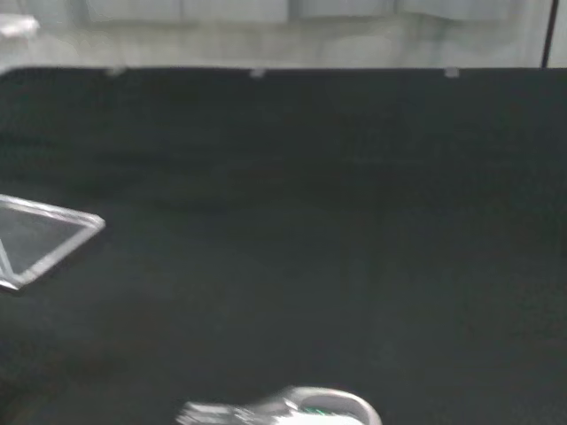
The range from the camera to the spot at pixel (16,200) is 538 mm.
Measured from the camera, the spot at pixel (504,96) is 699 mm away.
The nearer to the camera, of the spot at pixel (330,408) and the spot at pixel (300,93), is the spot at pixel (330,408).
